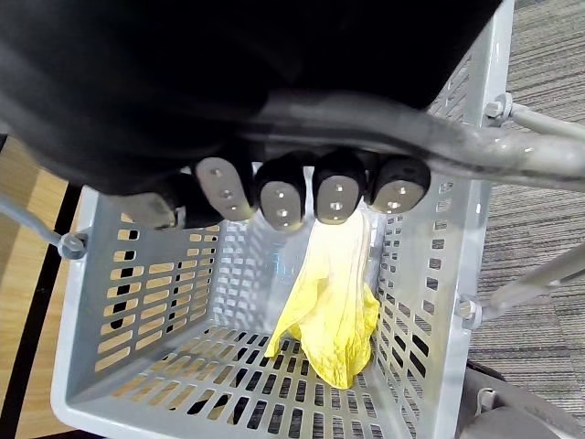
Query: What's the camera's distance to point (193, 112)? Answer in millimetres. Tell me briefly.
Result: Its depth is about 55 millimeters.
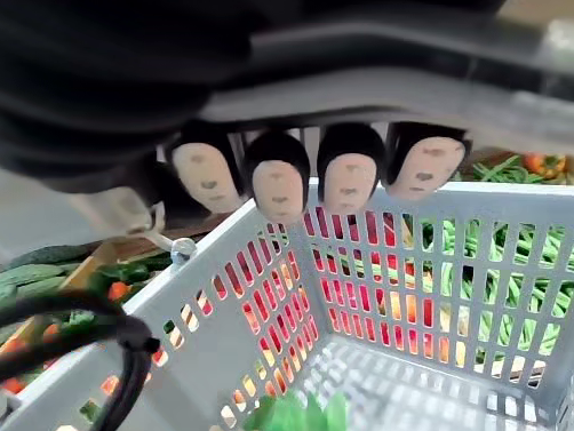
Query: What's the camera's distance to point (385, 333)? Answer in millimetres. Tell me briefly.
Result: Its depth is about 363 millimeters.
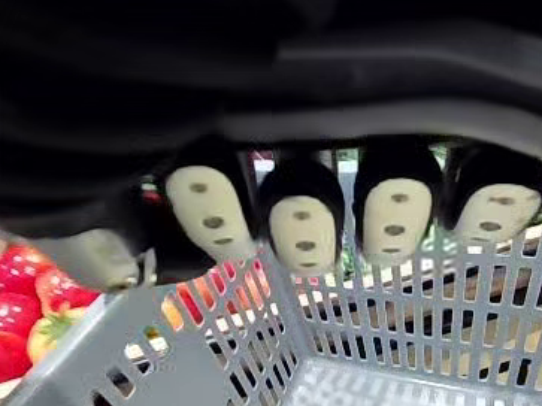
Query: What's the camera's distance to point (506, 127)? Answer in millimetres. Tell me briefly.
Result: Its depth is about 62 millimeters.
